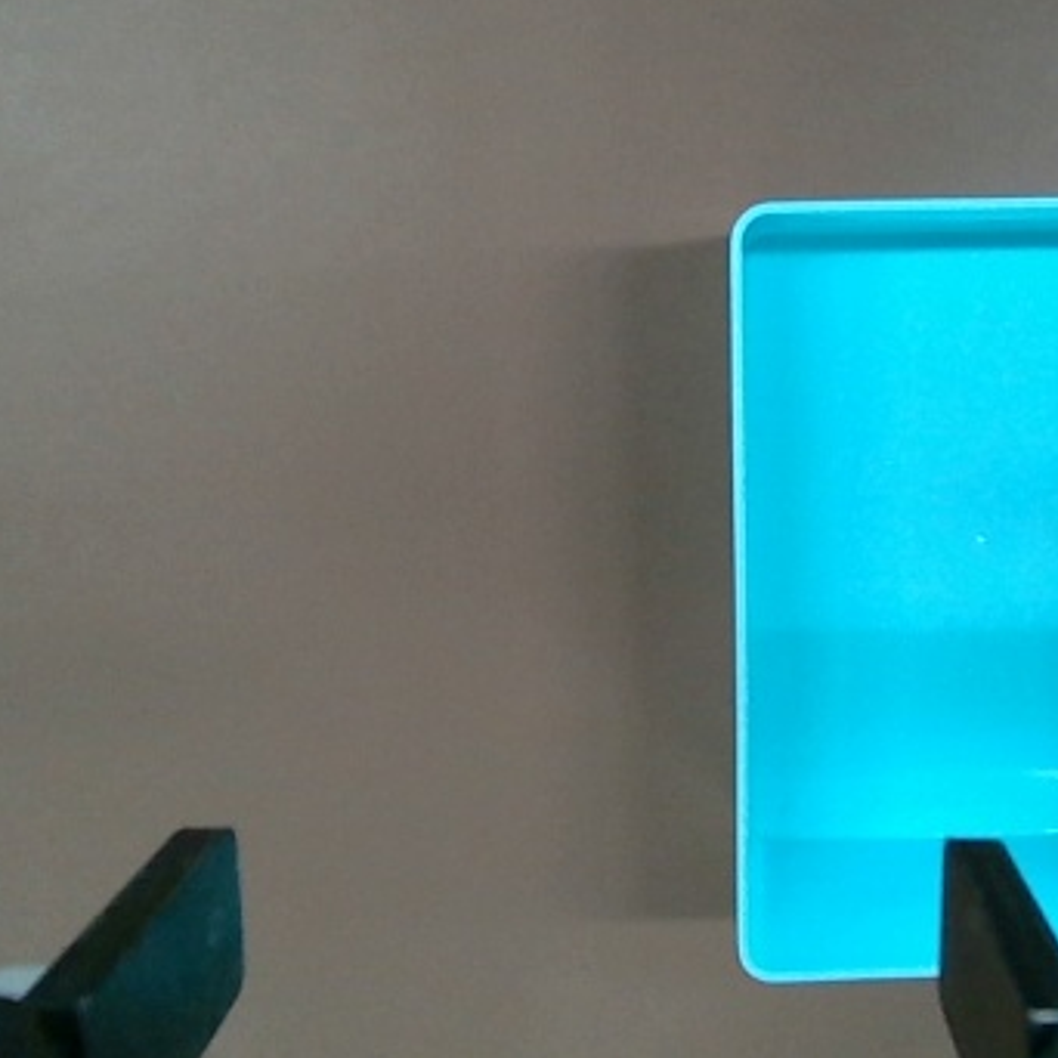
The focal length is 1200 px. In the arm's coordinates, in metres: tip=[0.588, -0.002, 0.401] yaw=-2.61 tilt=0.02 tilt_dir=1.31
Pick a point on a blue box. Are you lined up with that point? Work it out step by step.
Blue box: at (1047, 428)
Where the gripper would land: (656, 444)
Gap right in the image ~ 0.183 m
Gap up in the image ~ 0.005 m
Image right, in the arm's axes = (cos(yaw), sin(yaw)) = (cos(-2.61), sin(-2.61)) = (-0.862, -0.507)
Image up, in the arm's axes = (-sin(yaw), cos(yaw)) = (0.507, -0.862)
Move = gap right * image right + gap up * image up = 0.183 * (-0.862, -0.507) + 0.005 * (0.507, -0.862) = (-0.155, -0.097) m
Goal = tip + move = (0.588, -0.002) + (-0.155, -0.097) = (0.433, -0.099) m
Distance to move = sqrt((-0.155)**2 + (-0.097)**2) = 0.183 m
Lined up (within 0.02 m)? 0.183 >= 0.02, so no
